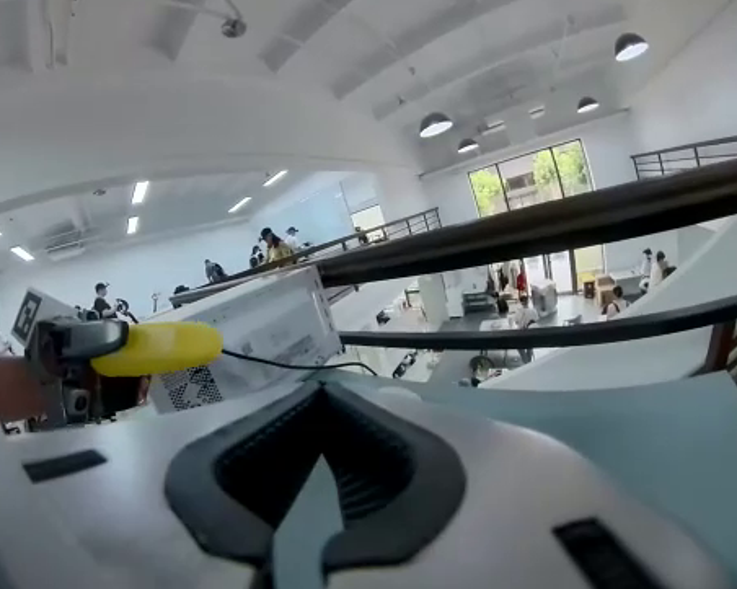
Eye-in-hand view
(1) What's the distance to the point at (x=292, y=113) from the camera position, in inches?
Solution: approx. 108.7in
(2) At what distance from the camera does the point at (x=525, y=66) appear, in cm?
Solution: approx. 336.2cm
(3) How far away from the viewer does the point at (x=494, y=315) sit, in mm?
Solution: approx. 6938mm
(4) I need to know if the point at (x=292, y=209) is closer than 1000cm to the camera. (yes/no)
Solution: yes
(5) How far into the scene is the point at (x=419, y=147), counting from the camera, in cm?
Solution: approx. 622.6cm
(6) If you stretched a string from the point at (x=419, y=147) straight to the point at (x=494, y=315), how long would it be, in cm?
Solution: approx. 523.6cm
